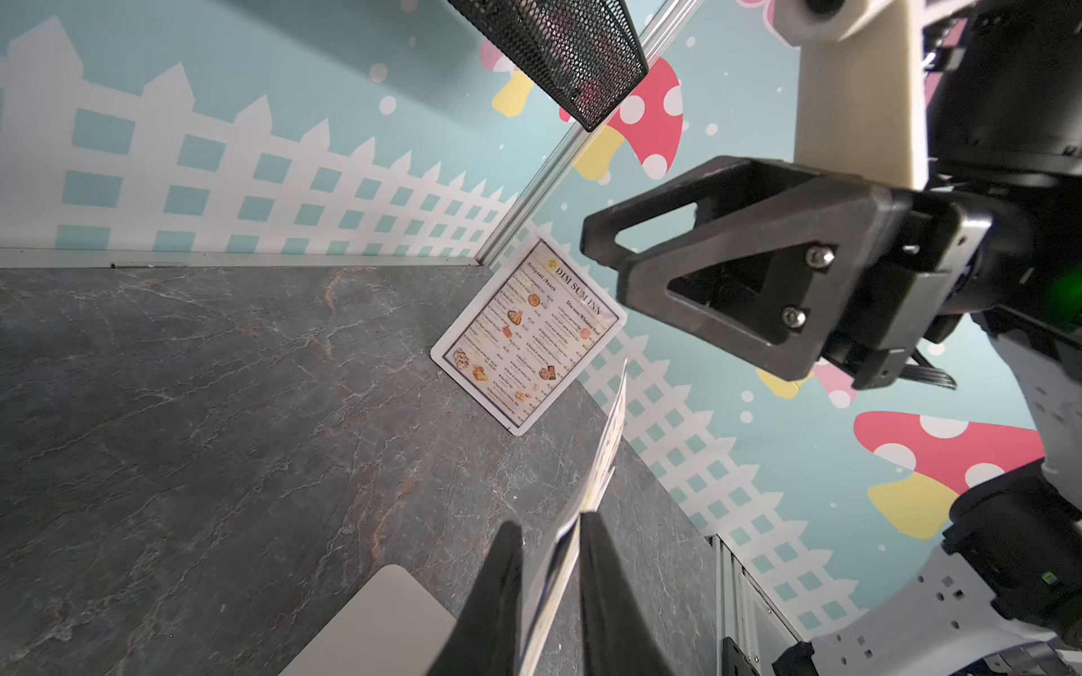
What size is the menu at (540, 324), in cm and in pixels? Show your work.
True span ~ 20.2 cm
Endpoints: (480, 395), (581, 278)
Span in pixels = sqrt((581 - 480)**2 + (395 - 278)**2) = 155 px
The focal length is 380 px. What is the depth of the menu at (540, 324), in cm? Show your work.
Distance from the camera = focal length * true span / span in pixels = 380 * 20.2 / 155 = 49.5 cm
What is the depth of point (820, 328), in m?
0.135
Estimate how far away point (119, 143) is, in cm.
29.5
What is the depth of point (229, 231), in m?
0.410
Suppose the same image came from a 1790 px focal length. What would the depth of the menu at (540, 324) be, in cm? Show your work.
Distance from the camera = focal length * true span / span in pixels = 1790 * 20.2 / 155 = 233.3 cm
